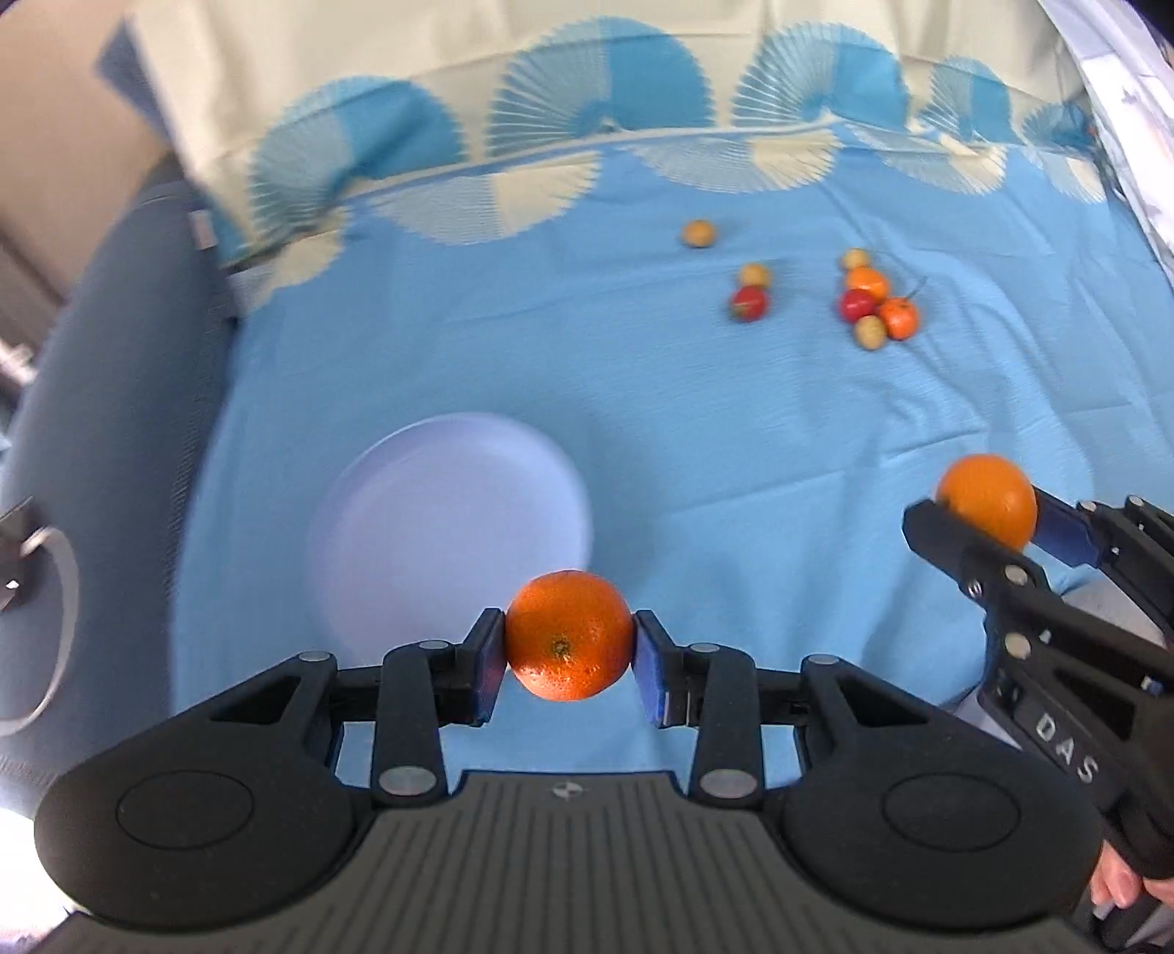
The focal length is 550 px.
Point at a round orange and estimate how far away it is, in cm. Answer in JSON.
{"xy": [569, 635], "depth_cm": 13.1}
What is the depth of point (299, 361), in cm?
46.6
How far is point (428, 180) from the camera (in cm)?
53.3
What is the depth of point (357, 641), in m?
0.335
